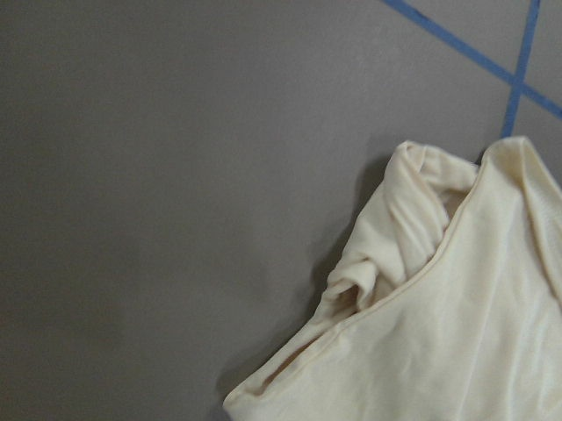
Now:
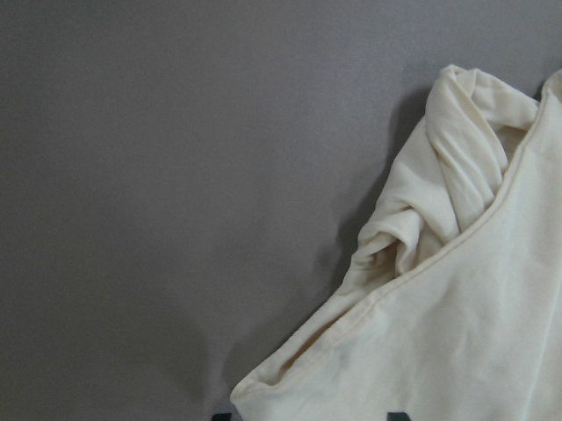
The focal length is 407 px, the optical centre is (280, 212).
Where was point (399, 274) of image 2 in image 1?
[359, 310]
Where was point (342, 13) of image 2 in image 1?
[320, 97]
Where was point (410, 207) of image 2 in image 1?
[368, 259]
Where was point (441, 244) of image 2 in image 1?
[392, 288]
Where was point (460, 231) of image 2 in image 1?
[407, 279]
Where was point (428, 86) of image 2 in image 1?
[388, 155]
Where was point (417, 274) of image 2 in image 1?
[373, 311]
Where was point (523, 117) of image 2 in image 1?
[464, 182]
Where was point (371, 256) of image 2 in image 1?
[338, 295]
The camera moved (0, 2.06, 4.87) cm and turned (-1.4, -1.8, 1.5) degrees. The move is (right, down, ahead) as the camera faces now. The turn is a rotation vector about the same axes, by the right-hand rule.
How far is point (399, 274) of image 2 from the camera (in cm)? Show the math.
In image 1: (359, 310)
Lens distortion: small
With the camera's turn undone = (359, 310) rotated by (1.4, 1.8, -1.5) degrees = (374, 298)
Parallax in x = 374 − 399 = -25 px
Pixels from centre = 374 − 280 = 94 px
Depth = (focal length × move right − pixels from centre × move ahead) ÷ parallax = (407 × 0 − 94 × 4.87) ÷ (-25) = (0 − 457.78) ÷ (-25) = -457.78 ÷ (-25) = 18.3 cm
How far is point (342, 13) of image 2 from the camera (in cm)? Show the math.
In image 1: (320, 97)
Lens distortion: small
With the camera's turn undone = (320, 97) rotated by (1.4, 1.8, -1.5) degrees = (330, 85)
Parallax in y = 85 − 13 = 72 px
Pixels from centre = 85 − 212 = -127 px
Depth = (focal length × move down − pixels from centre × move ahead) ÷ parallax = (407 × 2.06 − (-127) × 4.87) ÷ 72 = (838.42 − (-618.49)) ÷ 72 = 1456.91 ÷ 72 = 20.2 cm
